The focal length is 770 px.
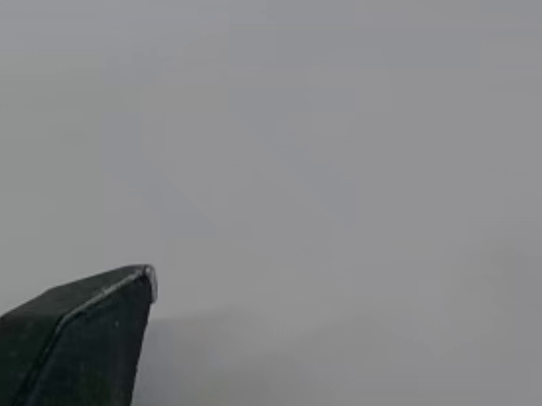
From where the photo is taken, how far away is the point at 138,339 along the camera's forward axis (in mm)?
96

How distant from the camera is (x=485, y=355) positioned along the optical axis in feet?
0.409

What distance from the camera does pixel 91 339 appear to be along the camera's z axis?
82 millimetres

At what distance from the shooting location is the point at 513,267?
0.462 ft

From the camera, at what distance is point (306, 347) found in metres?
0.123

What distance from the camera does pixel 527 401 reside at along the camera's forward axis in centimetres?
11.8
